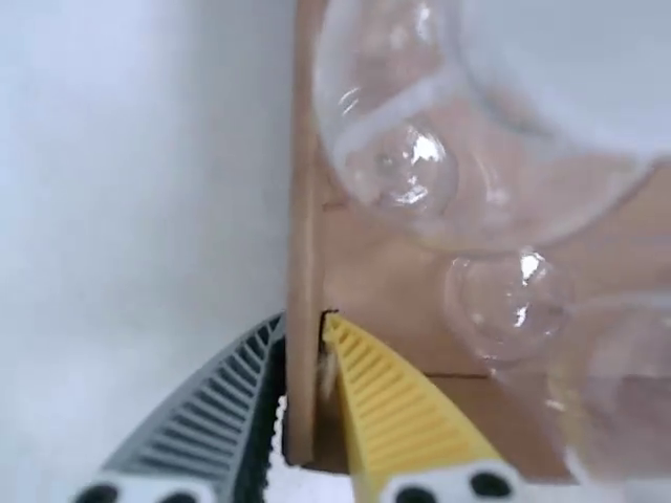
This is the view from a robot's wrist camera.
What's the depth to the box wall @ (304, 209)? Tell me briefly. -> Seen from the camera, the box wall @ (304, 209) lies at a depth of 4.3 inches.
how far apart pixel (178, 259) and the box wall @ (304, 209)
Tell me briefly. -> Measured point to point, pixel (178, 259) and the box wall @ (304, 209) are 1.9 inches apart.
Can you estimate how far pixel (154, 128) is from pixel (6, 346)? Tell me briefly. -> The actual distance between pixel (6, 346) and pixel (154, 128) is close to 3.1 inches.
i need the depth for pixel (178, 259)
Tell me briefly. -> From where the picture was taken, pixel (178, 259) is about 5.4 inches away.
What depth does the camera see pixel (112, 286) at? Tell me briefly. -> The depth of pixel (112, 286) is 5.5 inches.
